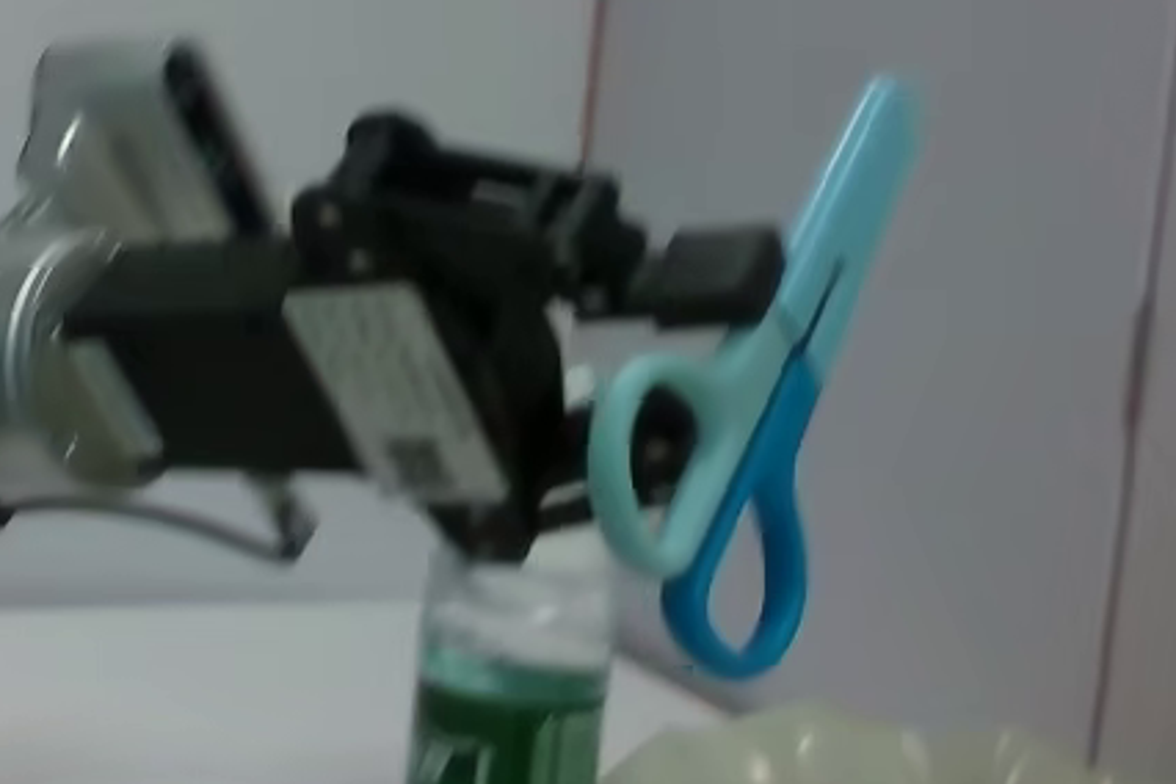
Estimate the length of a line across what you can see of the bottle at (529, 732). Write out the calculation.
Actual span ≈ 5.5 cm
Opposite edges: (415, 723), (599, 738)
Apparent span = √((599 − 415)² + (738 − 723)²) = 185 px
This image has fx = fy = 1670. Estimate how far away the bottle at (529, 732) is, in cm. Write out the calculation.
Distance from the camera = focal length × actual span ÷ apparent span = 1670 × 5.5 ÷ 185 = 49.6 cm
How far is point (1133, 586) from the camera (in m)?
0.588
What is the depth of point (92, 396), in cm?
40.2
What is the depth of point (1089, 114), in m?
0.622
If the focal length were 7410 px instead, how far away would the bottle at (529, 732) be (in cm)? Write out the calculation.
Distance from the camera = focal length × actual span ÷ apparent span = 7410 × 5.5 ÷ 185 = 220.3 cm
